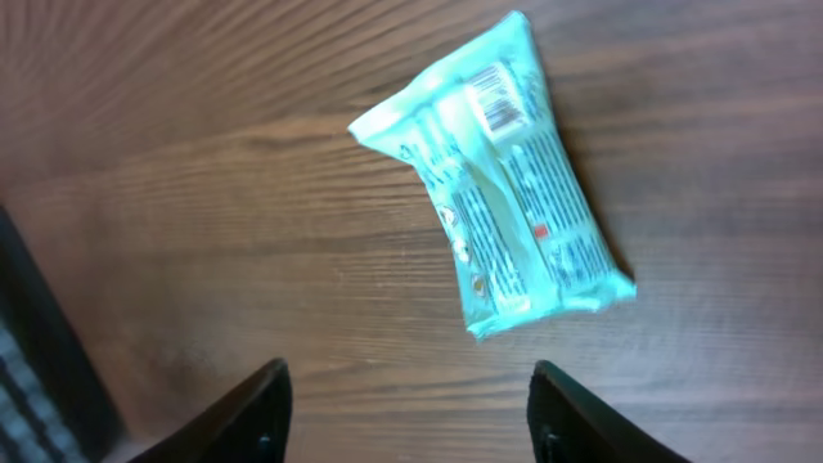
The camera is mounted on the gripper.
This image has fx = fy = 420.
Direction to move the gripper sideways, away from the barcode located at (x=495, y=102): left.
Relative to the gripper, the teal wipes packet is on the right.
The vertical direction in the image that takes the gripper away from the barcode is down.
